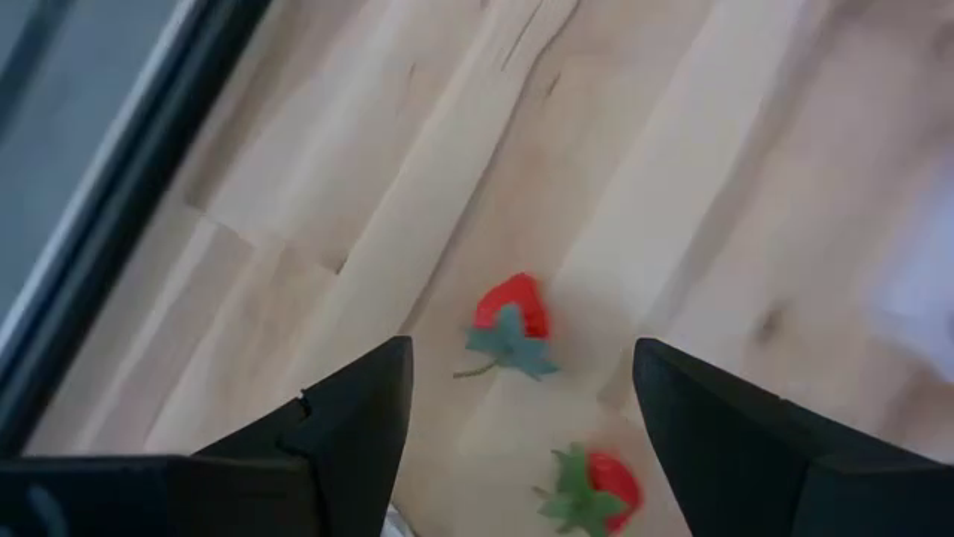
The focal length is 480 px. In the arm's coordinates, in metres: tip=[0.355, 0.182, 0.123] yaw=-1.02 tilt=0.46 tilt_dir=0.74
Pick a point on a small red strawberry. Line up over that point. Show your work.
Small red strawberry: at (517, 291)
Where the gripper would land: (528, 339)
Error right in the image: about -0.004 m
Error up in the image: about 0.022 m
Image right, in the arm's axes = (cos(yaw), sin(yaw)) = (cos(-1.02), sin(-1.02)) = (0.523, -0.852)
Image up, in the arm's axes = (-sin(yaw), cos(yaw)) = (0.852, 0.523)
Move = error right * image right + error up * image up = -0.004 * (0.523, -0.852) + 0.022 * (0.852, 0.523) = (0.017, 0.015) m
Goal = tip + move = (0.355, 0.182) + (0.017, 0.015) = (0.372, 0.197) m
Distance to move = sqrt(0.017^2 + 0.015^2) = 0.023 m
Lined up to begin with (within 0.02 m)? 0.023 >= 0.02, so no
